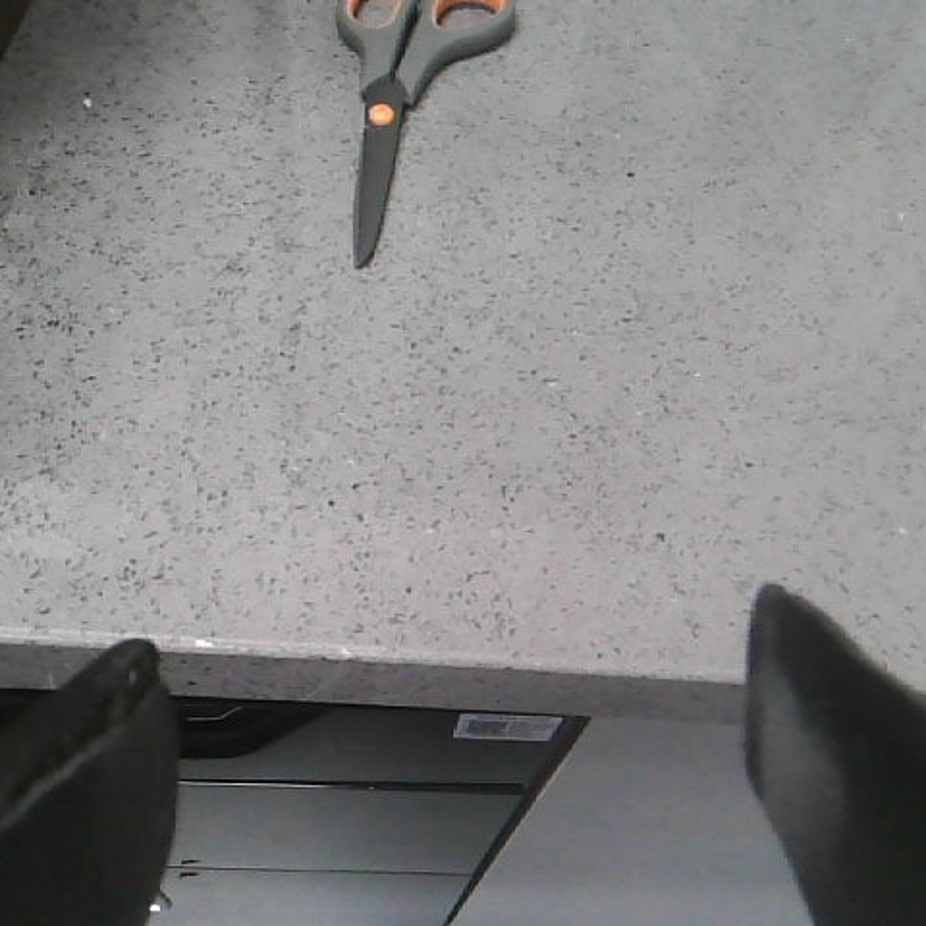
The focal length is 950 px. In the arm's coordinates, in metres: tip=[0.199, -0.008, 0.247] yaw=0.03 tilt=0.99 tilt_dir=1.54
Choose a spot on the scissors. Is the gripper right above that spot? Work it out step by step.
Scissors: pixel (404, 49)
Where the gripper would land: (424, 917)
Offset right in the picture ~ -0.012 m
Offset up in the picture ~ 0.344 m
Picture right, in the arm's axes = (cos(yaw), sin(yaw)) = (cos(0.03), sin(0.03)) = (1.000, 0.030)
Picture up, in the arm's axes = (-sin(yaw), cos(yaw)) = (-0.030, 1.000)
Move = offset right * picture right + offset up * picture up = -0.012 * (1.000, 0.030) + 0.344 * (-0.030, 1.000) = (-0.022, 0.344) m
Goal = tip + move = (0.199, -0.008) + (-0.022, 0.344) = (0.177, 0.336) m
Distance to move = sqrt((-0.022)**2 + 0.344**2) = 0.345 m
Lined up (within 0.02 m)? 0.345 >= 0.02, so no
